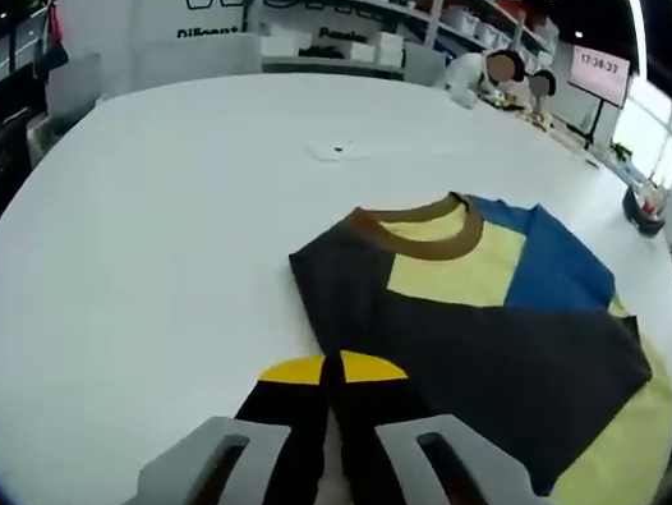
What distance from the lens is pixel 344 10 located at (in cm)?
177.5

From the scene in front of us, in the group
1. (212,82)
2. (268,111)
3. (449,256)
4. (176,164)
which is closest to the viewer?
(449,256)

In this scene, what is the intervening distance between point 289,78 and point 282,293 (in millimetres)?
704

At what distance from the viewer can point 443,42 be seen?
7.628ft

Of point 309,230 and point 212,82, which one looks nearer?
point 309,230

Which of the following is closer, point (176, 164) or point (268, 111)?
point (176, 164)

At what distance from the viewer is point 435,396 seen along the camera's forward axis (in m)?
0.12

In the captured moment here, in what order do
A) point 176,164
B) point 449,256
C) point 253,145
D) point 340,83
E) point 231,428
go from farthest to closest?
1. point 340,83
2. point 253,145
3. point 176,164
4. point 449,256
5. point 231,428

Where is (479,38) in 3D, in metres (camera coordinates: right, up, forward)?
(1.547, 2.225, 1.894)

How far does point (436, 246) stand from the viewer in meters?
0.21

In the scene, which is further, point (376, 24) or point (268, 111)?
point (376, 24)

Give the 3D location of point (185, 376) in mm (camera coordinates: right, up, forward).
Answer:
(-77, -65, 114)

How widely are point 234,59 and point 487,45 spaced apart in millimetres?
2835

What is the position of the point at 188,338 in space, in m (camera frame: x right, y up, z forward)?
(-0.081, -0.049, 0.129)

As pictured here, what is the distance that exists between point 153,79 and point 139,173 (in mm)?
643

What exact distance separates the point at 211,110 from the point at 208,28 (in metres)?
2.05

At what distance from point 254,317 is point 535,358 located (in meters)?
0.18

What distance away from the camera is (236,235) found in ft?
0.62

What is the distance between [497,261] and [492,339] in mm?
85

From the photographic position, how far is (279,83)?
0.57 meters

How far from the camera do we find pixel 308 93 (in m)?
0.51

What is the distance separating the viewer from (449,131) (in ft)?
1.51

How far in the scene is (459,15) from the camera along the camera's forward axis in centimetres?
167.4
